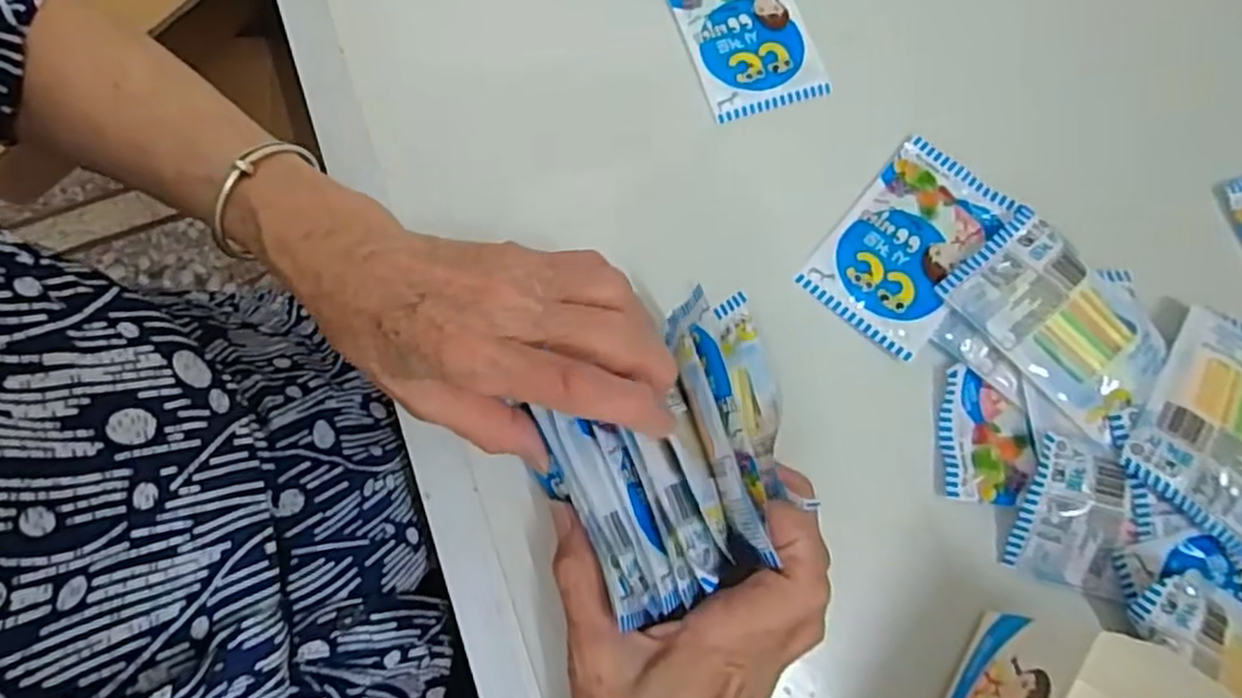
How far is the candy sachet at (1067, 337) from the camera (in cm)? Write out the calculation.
Edges: (985, 255), (1146, 394)
True size ≈ 10.0 cm
Size in pixels = √((1146 − 985)² + (394 − 255)²) = 213 px
Focal length ≈ 760 px
Depth = focal length × true size / size in pixels = 760 × 10.0 / 213 = 35.7 cm
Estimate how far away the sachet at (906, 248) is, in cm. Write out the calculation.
Edges: (963, 166), (845, 323)
True size ≈ 9.8 cm
Size in pixels = √((963 − 845)² + (323 − 166)²) = 196 px
Depth = focal length × true size / size in pixels = 760 × 9.8 / 196 = 38.0 cm
